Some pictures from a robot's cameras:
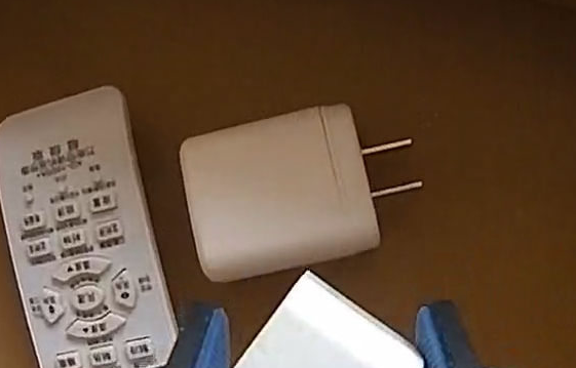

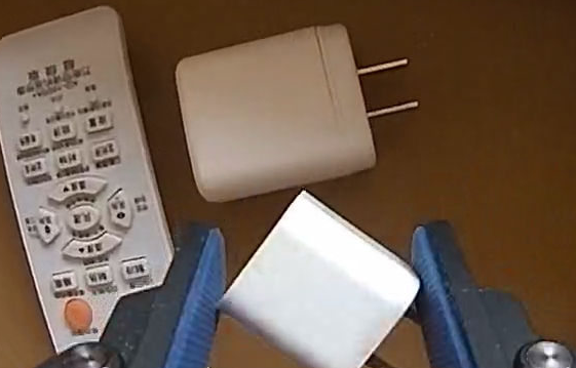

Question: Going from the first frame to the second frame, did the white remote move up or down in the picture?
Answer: up

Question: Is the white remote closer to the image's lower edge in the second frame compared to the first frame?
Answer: no

